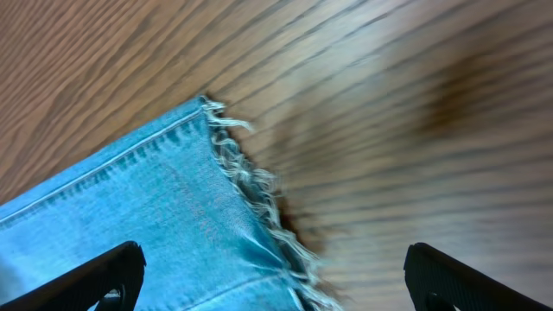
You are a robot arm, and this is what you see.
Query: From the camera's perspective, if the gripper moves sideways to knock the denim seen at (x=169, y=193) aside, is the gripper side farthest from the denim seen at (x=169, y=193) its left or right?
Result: right
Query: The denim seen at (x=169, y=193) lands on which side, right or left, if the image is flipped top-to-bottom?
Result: left
